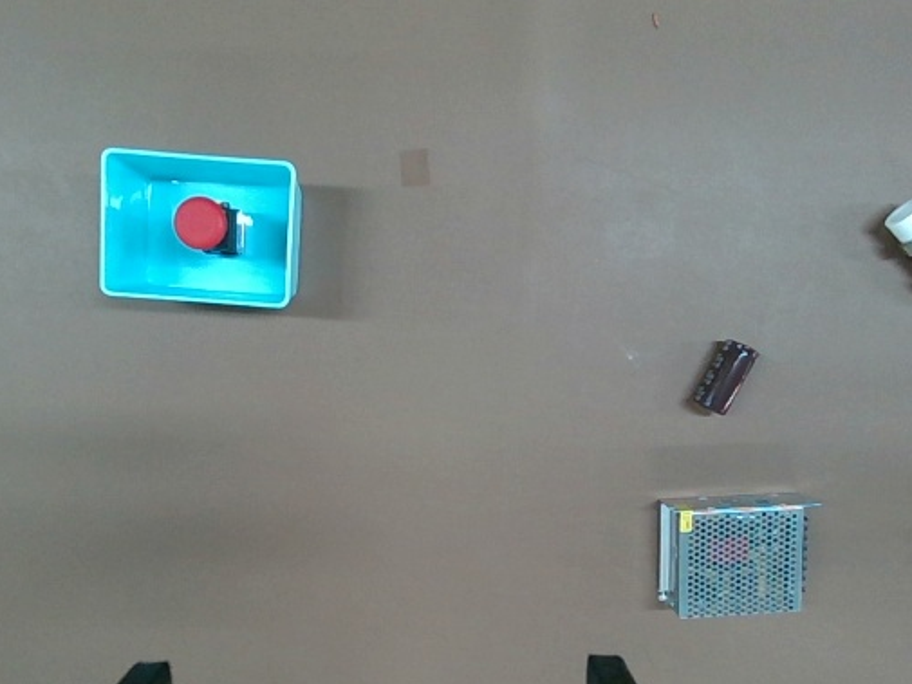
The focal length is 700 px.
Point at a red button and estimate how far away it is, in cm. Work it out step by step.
Location: (199, 221)
Edge pixels: (174, 223), (228, 223)
Size in the image = 228 - 174 = 54 px
Real size ≈ 4.0 cm
Depth = focal length · real size / size in the image = 700 · 4.0 / 54 = 51.9 cm
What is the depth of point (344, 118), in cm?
57.9
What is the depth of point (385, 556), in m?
0.636
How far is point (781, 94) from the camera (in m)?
0.580
